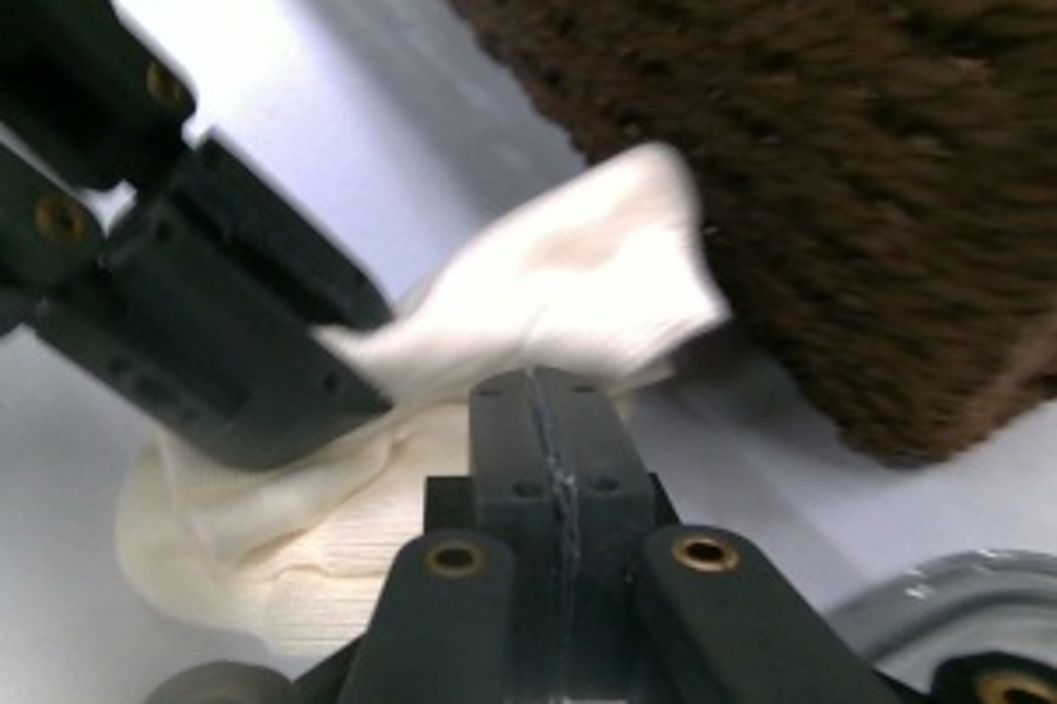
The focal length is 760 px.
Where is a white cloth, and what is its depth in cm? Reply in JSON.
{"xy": [575, 292], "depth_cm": 9.0}
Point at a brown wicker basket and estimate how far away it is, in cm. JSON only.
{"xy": [932, 120], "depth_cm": 8.6}
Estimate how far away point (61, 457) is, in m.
0.148
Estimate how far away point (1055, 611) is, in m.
0.111
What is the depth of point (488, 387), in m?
0.090
